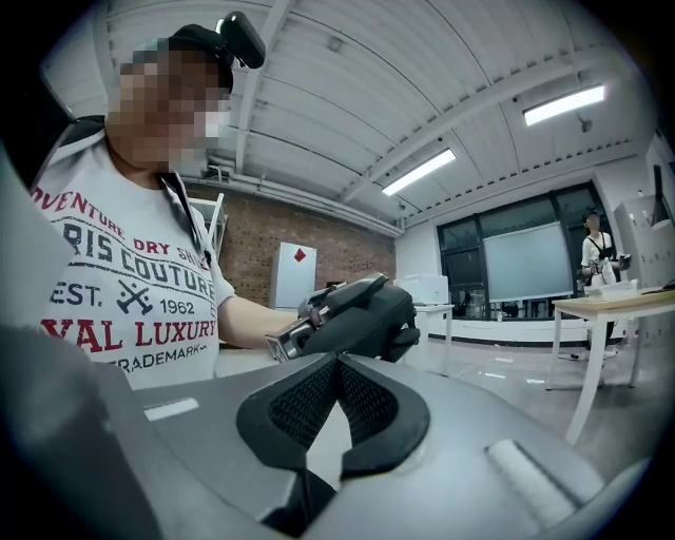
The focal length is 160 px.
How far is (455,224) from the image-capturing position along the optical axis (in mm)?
3006

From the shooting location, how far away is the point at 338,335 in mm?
126

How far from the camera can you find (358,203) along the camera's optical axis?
3.237m

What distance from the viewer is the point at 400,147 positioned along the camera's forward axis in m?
1.732

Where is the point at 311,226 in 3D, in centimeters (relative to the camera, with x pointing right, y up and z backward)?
(-49.6, 85.8, -295.6)

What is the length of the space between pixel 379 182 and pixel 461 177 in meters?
1.506

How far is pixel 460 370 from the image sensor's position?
136.1cm

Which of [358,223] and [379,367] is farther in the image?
[358,223]

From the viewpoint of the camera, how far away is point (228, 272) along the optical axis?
2166 millimetres

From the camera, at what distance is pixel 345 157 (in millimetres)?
2092

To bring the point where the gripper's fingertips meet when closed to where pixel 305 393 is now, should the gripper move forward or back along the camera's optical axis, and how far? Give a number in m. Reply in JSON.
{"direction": "back", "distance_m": 0.047}

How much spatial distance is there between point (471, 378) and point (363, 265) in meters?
2.757

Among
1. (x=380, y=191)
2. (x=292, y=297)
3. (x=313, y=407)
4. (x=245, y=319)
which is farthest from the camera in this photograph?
(x=380, y=191)

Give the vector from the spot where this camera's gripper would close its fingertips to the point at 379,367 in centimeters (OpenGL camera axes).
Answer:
(2.8, 0.5, 3.6)

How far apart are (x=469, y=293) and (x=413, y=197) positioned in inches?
88.45

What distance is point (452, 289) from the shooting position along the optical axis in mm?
2911

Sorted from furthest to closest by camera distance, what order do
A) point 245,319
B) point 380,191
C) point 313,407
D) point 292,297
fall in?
point 380,191 > point 292,297 > point 245,319 > point 313,407

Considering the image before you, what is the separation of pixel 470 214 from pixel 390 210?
70.13 inches

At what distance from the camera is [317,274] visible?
292.9cm

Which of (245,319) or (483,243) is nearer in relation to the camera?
(245,319)

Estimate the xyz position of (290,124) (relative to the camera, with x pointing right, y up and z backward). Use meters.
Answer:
(-0.584, 1.816, -1.524)

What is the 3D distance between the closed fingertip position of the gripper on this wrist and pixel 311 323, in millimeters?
83

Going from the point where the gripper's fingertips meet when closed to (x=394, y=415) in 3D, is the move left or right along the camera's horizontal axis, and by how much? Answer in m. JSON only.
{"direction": "right", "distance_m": 0.026}

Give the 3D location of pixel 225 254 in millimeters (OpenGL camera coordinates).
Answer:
(-1737, 254, -2161)

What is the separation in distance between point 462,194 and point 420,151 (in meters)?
1.499

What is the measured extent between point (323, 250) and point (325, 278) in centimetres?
54.8

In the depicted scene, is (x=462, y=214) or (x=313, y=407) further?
(x=462, y=214)
